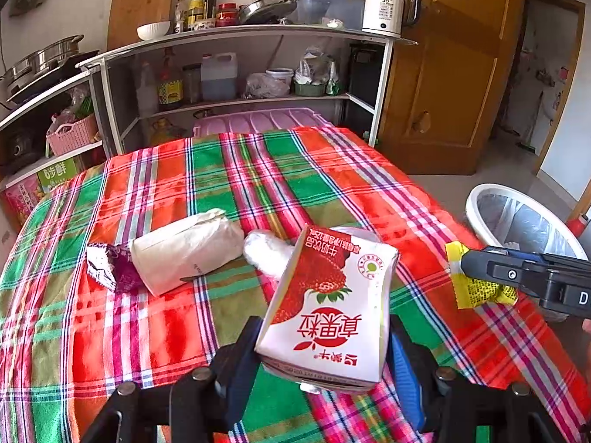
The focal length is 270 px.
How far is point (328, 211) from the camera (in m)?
0.27
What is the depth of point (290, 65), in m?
1.06
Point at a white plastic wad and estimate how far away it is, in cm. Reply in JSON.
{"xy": [265, 251], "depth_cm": 19.3}
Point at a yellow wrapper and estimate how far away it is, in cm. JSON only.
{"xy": [474, 283], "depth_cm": 15.3}
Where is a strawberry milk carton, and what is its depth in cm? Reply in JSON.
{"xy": [331, 307], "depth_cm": 10.7}
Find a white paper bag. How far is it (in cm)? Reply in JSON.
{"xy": [187, 251], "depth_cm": 17.9}
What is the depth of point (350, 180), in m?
0.32
